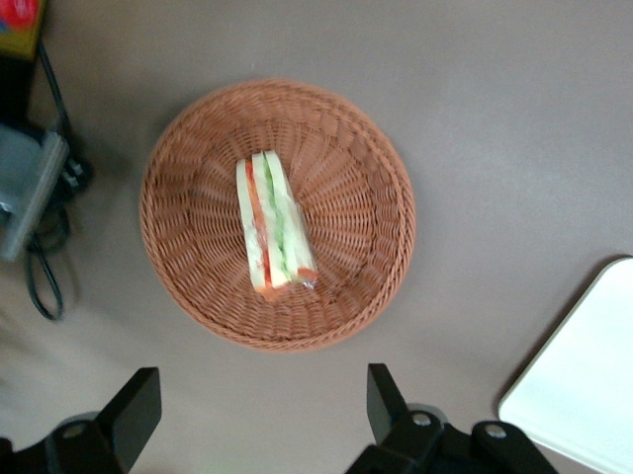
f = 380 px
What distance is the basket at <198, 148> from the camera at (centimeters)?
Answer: Around 41.2 centimeters.
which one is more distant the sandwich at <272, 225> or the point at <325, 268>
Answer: The point at <325, 268>.
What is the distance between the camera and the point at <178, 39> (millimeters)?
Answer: Around 404 millimeters.
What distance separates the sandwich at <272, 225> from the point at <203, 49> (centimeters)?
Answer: Around 21.1 centimeters.
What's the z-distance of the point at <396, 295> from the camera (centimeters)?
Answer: Around 46.7 centimeters.
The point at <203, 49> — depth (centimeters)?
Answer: Around 40.5 centimeters.
